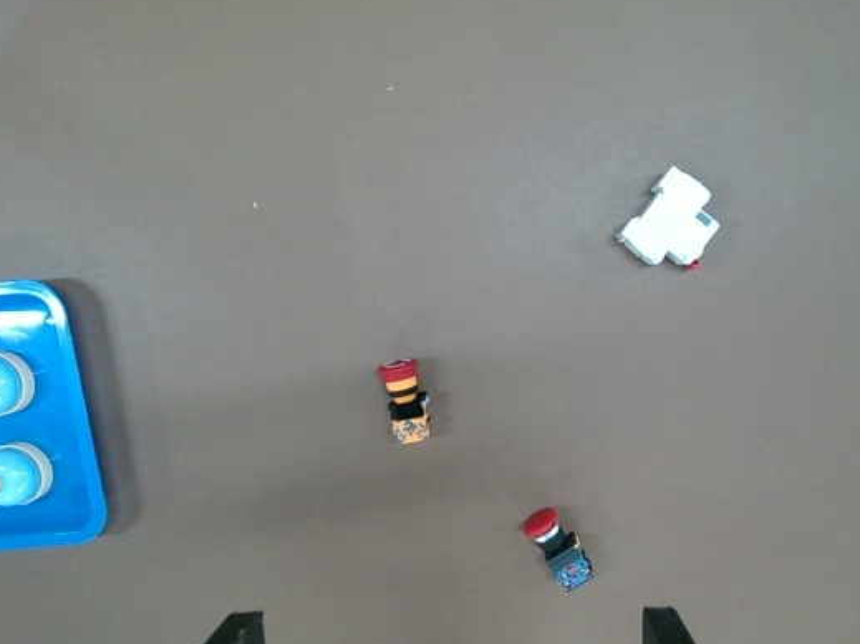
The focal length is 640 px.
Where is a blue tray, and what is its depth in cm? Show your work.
Position in the image: (19, 318)
Edge pixels: (33, 282), (33, 547)
Apparent size = 547 - 282 = 265 px
True size ≈ 26.4 cm
Distance from the camera = focal length × true size / apparent size = 640 × 26.4 / 265 = 63.8 cm
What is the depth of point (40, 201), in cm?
60.9
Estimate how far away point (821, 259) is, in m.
0.59
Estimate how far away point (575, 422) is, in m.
0.63
